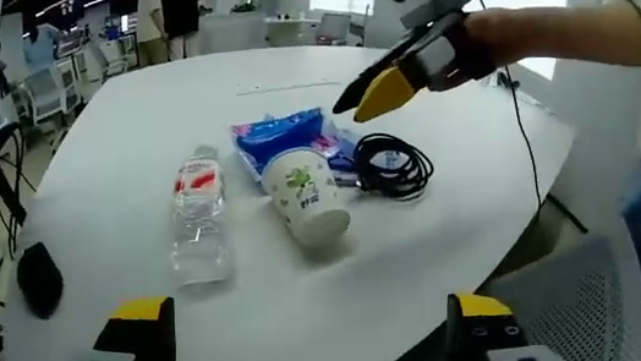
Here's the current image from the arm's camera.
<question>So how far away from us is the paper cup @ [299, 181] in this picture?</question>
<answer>It's roughly 235 mm from the lens.</answer>
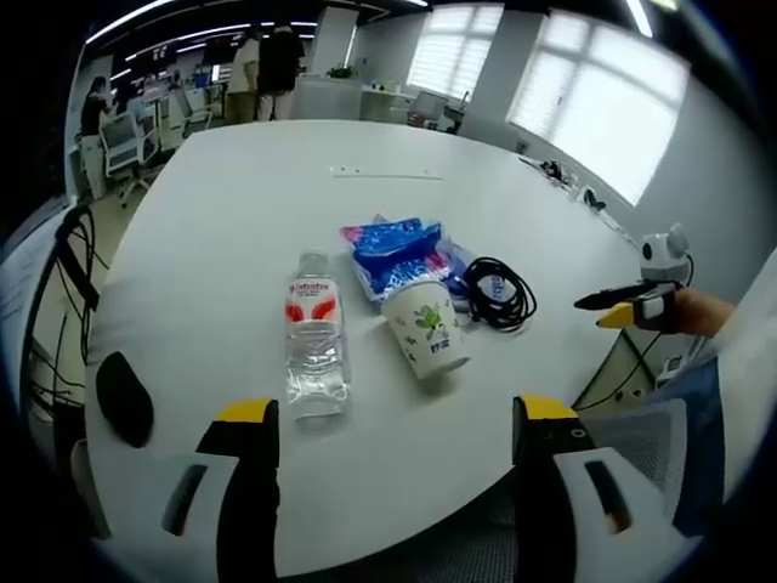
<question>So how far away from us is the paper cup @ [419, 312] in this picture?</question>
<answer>It's roughly 229 mm from the lens.</answer>
